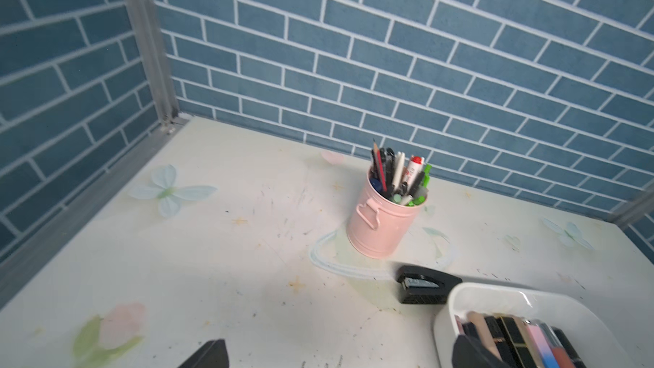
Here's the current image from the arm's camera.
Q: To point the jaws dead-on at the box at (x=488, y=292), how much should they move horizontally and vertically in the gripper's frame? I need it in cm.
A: The sideways and vertical offset from the gripper's axis to the box at (x=488, y=292) is 20.0 centimeters right and 15.5 centimeters down.
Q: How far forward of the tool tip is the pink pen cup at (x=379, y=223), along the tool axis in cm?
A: 22.8 centimeters ahead.
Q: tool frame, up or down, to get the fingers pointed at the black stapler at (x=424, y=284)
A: In the end effector's frame, pointing straight at the black stapler at (x=424, y=284) requires the gripper to move down.
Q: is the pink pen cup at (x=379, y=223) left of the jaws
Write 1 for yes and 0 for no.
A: 0
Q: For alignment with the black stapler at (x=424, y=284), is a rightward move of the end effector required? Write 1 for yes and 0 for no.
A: 1
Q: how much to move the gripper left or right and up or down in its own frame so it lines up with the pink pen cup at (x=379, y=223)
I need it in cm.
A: Aligning the claw with the pink pen cup at (x=379, y=223) in the end effector's frame takes 5.6 centimeters right and 8.7 centimeters down.
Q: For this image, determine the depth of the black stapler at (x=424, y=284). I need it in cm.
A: It's roughly 35.7 centimeters from the lens.
